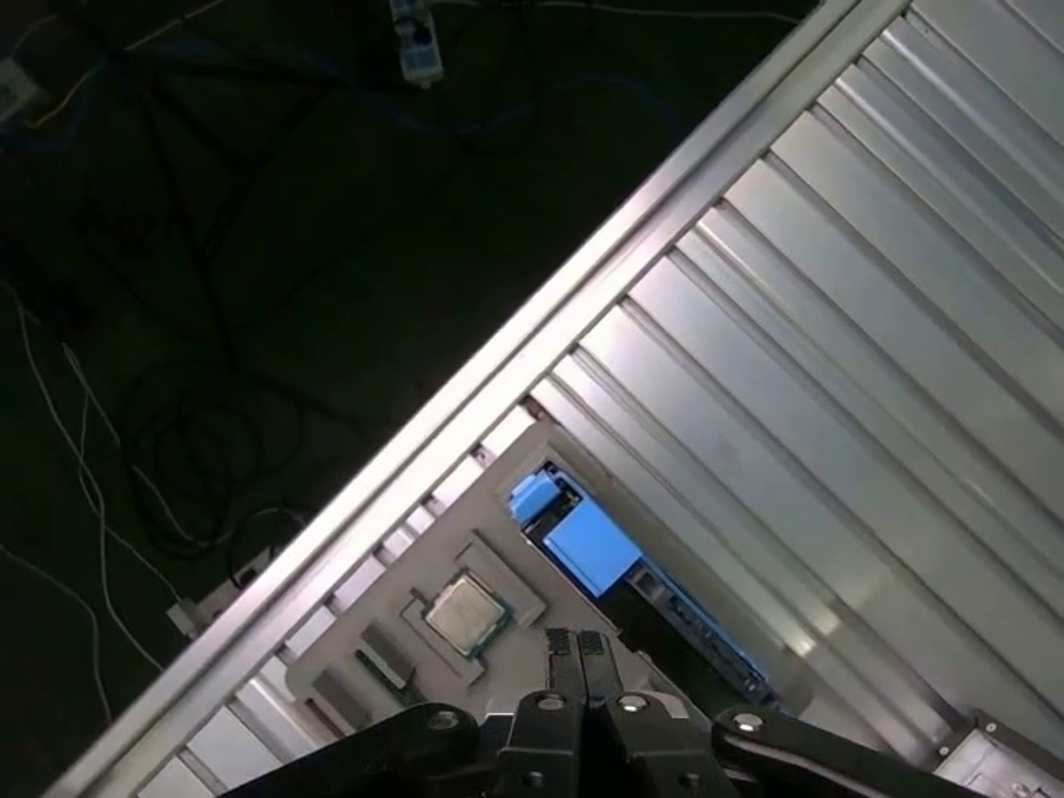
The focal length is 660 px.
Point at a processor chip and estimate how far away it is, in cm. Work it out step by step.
Pixel: (463, 614)
Endpoints: (440, 591), (489, 636)
Size in the image = √((489 − 440)² + (636 − 591)²) = 67 px
Actual size ≈ 3.6 cm
Depth = focal length × actual size ÷ size in the image = 660 × 3.6 ÷ 67 = 35.5 cm
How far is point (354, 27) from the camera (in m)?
1.224
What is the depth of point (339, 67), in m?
1.223
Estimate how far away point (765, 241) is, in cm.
37.7
